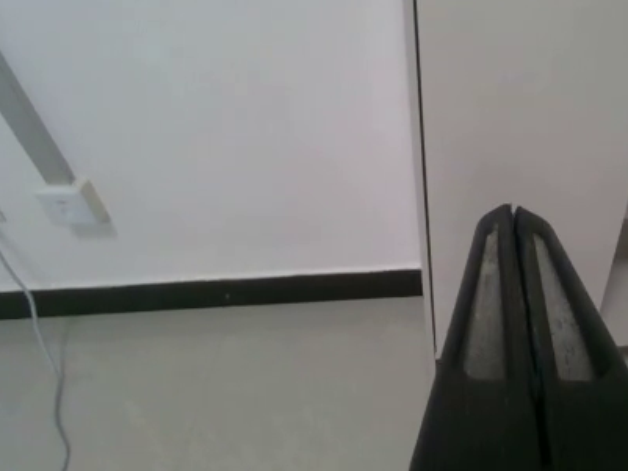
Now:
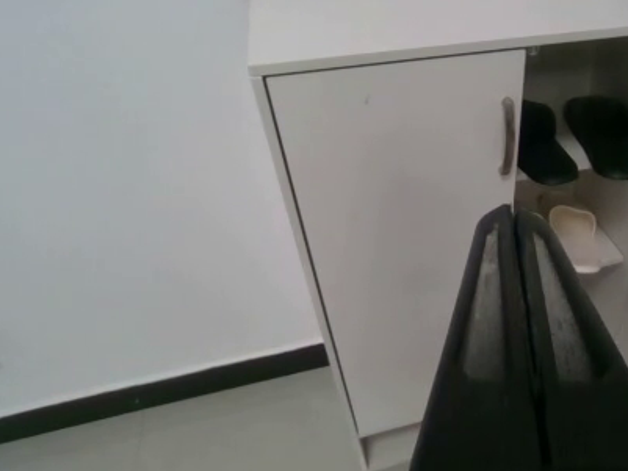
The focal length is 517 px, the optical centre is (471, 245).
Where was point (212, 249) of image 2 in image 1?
[318, 142]
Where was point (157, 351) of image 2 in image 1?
[251, 247]
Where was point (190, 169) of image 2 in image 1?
[311, 46]
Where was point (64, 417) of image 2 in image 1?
[161, 299]
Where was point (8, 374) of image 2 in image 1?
[119, 244]
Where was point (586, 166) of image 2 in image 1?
out of view
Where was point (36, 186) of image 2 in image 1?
[168, 45]
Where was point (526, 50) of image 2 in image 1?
out of view
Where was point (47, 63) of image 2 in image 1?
out of view
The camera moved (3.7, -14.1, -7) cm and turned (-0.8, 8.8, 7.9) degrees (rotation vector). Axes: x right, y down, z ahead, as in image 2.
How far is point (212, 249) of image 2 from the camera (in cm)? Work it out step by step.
Match in image 1: (318, 142)
Lens distortion: small
With the camera's turn undone = (318, 142) rotated by (0.8, -8.8, -7.9) degrees = (212, 157)
Shift in y = 157 − 249 = -92 px
Pixels from centre = 157 − 245 = -88 px
Depth = (focal length × move down − pixels from centre × move ahead) ÷ shift = (517 × (-14.1) − (-88) × (-7)) ÷ (-92) = (-7289.7 − 616) ÷ (-92) = -7905.7 ÷ (-92) = 85.9 cm
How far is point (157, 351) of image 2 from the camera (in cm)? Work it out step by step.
Match in image 1: (251, 247)
Lens distortion: small
With the camera's turn undone = (251, 247) rotated by (0.8, -8.8, -7.9) degrees = (152, 278)
Shift in y = 278 − 351 = -73 px
Pixels from centre = 278 − 245 = 33 px
Depth = (focal length × move down − pixels from centre × move ahead) ÷ shift = (517 × (-14.1) − 33 × (-7)) ÷ (-73) = (-7289.7 − (-231)) ÷ (-73) = -7058.7 ÷ (-73) = 96.7 cm
